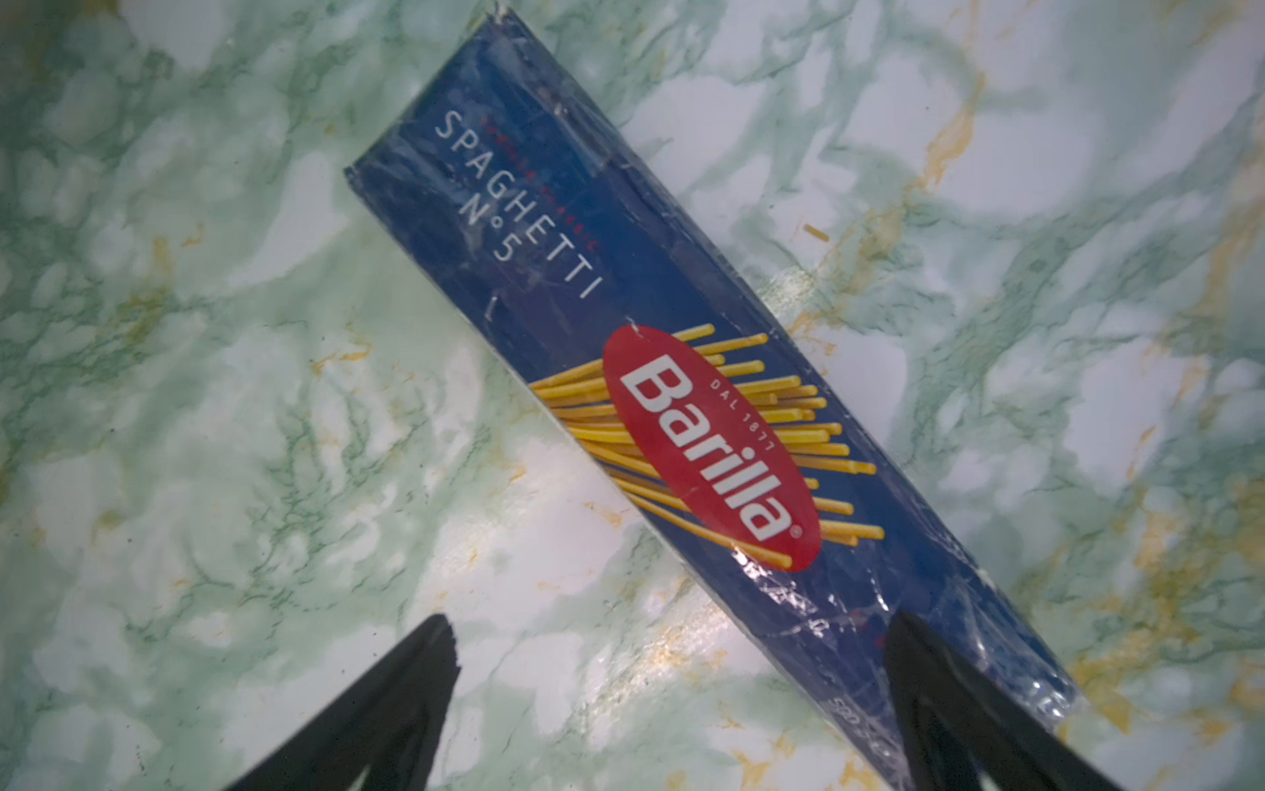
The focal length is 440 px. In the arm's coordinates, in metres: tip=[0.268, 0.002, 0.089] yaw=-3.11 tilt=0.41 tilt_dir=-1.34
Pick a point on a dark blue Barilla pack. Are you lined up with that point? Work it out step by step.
Dark blue Barilla pack: at (684, 383)
Where the gripper would land: (667, 564)
Error right in the image ≈ 0.005 m
Error up in the image ≈ 0.050 m
Image right, in the arm's axes = (cos(yaw), sin(yaw)) = (cos(-3.11), sin(-3.11)) = (-1.000, -0.032)
Image up, in the arm's axes = (-sin(yaw), cos(yaw)) = (0.032, -1.000)
Move = error right · image right + error up · image up = 0.005 · (-1.000, -0.032) + 0.050 · (0.032, -1.000) = (-0.003, -0.050) m
New position = tip + move = (0.268, 0.002) + (-0.003, -0.050) = (0.265, -0.048) m
Length of the move = √((-0.003)² + (-0.050)²) = 0.050 m
Lined up (within 0.02 m)? 0.050 ≥ 0.02, so no
